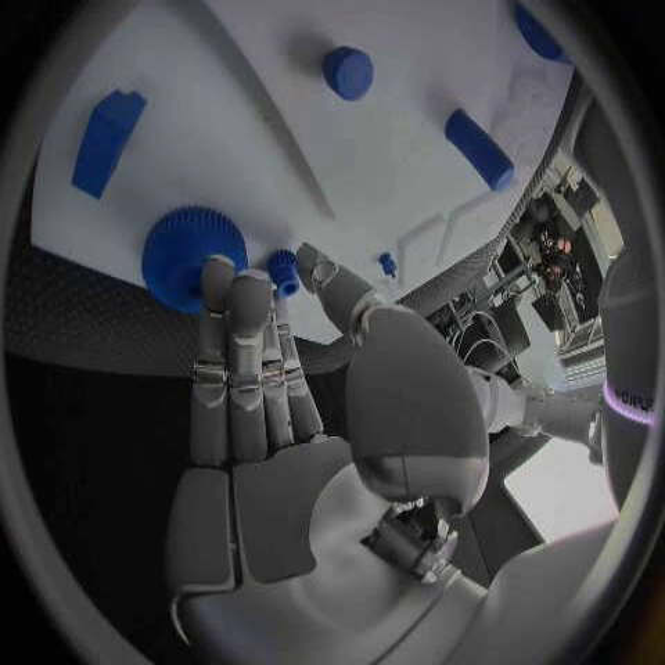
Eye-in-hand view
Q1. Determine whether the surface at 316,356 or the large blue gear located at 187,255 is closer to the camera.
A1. The large blue gear located at 187,255

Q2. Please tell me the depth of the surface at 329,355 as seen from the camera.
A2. 48 cm

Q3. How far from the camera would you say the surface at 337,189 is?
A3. 9 cm

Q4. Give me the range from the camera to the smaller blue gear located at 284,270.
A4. 12 cm

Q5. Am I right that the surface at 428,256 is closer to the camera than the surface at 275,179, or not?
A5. No

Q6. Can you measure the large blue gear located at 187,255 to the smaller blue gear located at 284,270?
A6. 6 cm

